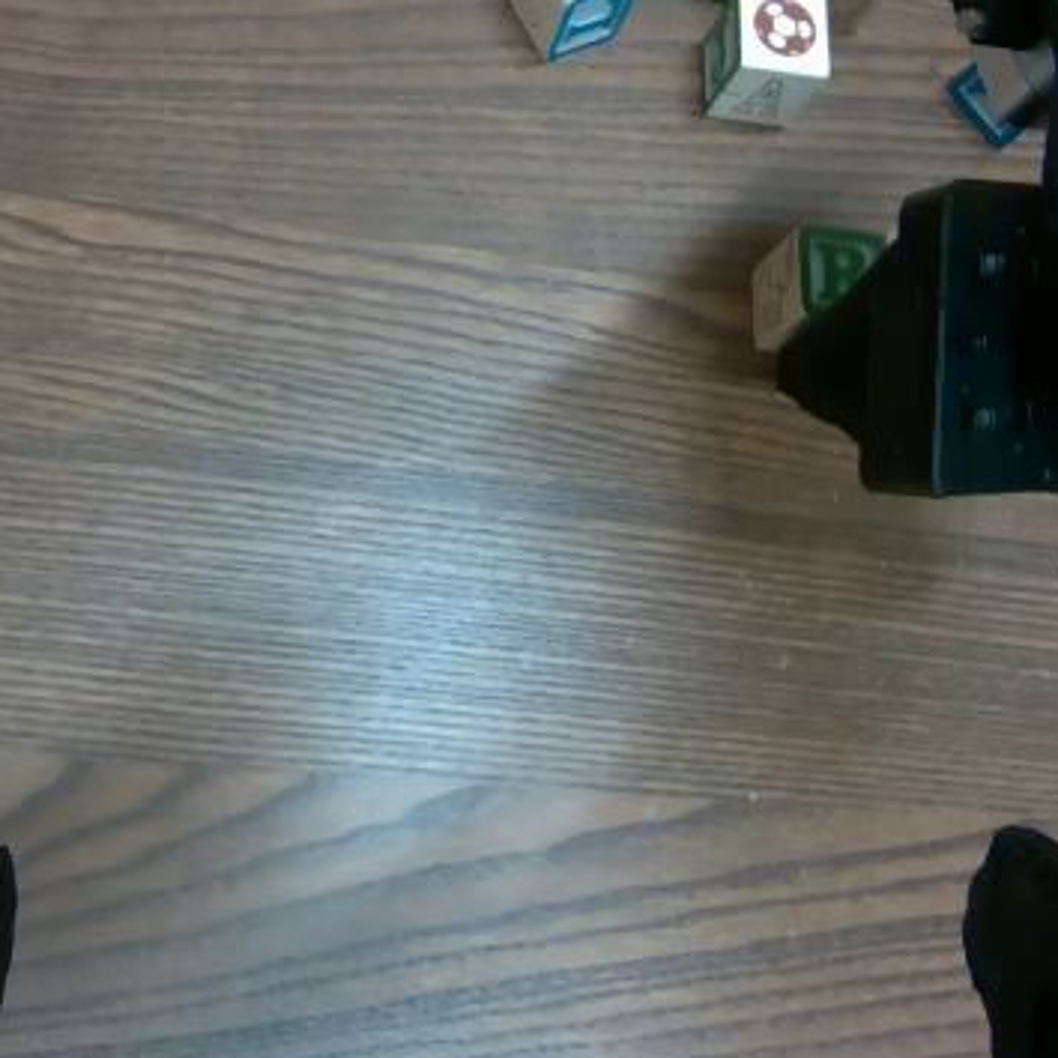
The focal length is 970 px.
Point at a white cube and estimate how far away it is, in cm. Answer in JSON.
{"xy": [766, 46], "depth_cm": 30.6}
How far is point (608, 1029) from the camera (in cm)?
27.4
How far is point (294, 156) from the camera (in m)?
0.303
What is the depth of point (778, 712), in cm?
29.9
